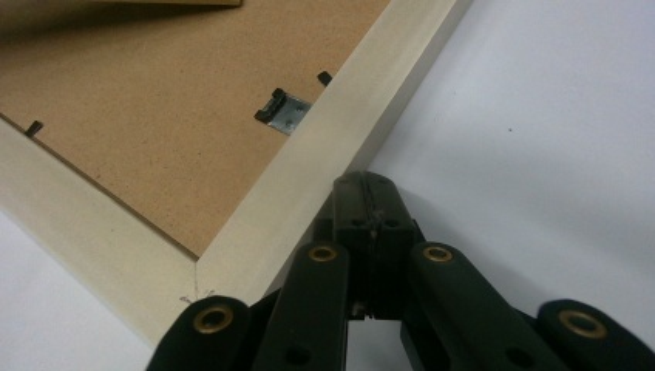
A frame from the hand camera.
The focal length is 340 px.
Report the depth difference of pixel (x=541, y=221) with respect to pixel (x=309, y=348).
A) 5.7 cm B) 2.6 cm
A)

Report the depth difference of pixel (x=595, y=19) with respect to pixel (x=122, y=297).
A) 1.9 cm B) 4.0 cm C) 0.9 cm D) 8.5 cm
B)

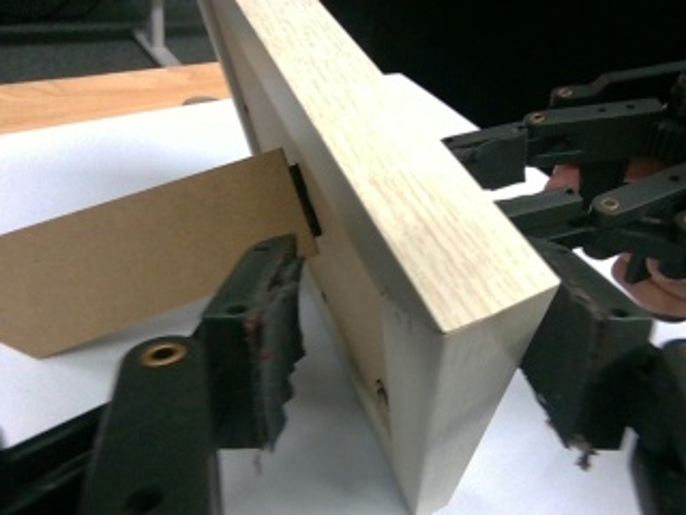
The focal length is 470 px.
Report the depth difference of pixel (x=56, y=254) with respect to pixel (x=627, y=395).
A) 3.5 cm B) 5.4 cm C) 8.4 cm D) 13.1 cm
D)

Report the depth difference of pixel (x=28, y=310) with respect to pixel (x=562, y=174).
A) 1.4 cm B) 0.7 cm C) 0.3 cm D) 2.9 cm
D)

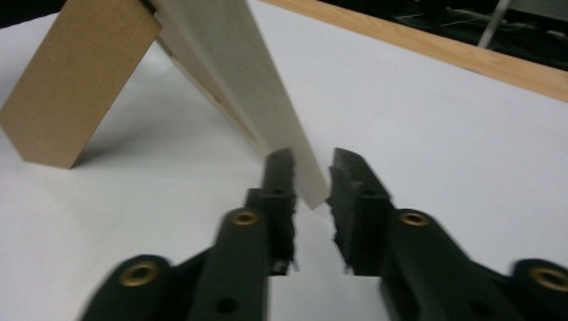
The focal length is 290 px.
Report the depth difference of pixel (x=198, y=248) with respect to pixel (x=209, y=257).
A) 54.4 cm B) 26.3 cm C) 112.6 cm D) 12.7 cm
D)

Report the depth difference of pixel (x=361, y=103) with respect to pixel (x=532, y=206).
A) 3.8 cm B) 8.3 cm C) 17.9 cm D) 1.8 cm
B)

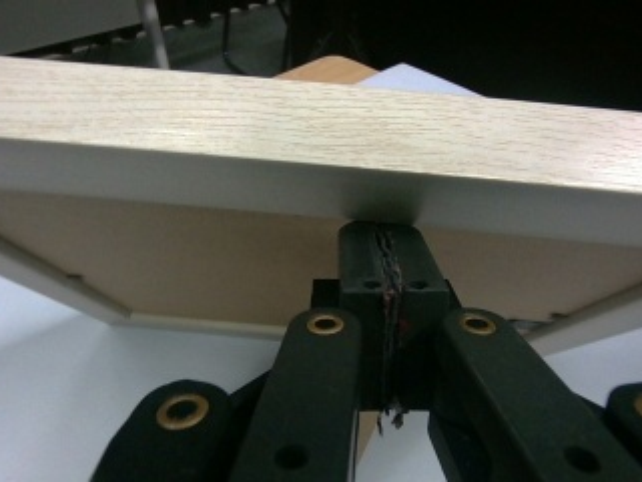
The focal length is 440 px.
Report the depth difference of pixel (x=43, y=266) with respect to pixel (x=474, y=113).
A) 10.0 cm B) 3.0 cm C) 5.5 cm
A)

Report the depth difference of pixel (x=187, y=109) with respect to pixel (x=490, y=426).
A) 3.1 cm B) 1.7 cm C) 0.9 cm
A)

